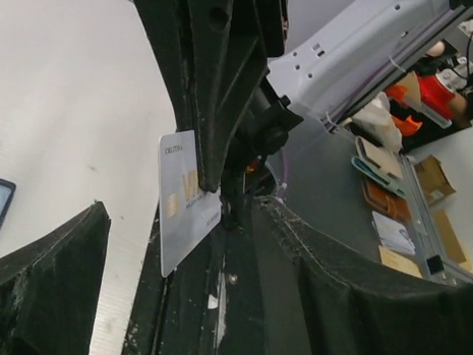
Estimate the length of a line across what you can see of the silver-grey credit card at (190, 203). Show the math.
True size ≈ 5.3 cm
Opposite edges: (189, 131), (191, 251)
Apparent size = √((191 - 189)² + (251 - 131)²) = 120 px
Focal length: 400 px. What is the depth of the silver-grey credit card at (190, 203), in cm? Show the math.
Depth = focal length × true size / apparent size = 400 × 5.3 / 120 = 17.7 cm
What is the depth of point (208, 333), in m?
0.409
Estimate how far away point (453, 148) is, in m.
2.646
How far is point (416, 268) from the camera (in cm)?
70.8
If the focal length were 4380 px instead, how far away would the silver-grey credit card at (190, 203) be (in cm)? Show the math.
Depth = focal length × true size / apparent size = 4380 × 5.3 / 120 = 193.4 cm
